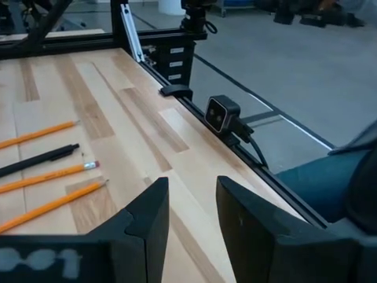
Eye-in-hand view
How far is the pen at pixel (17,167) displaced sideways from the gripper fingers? 8.0 in left, more or less.
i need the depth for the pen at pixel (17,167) It's about 12.3 in away.
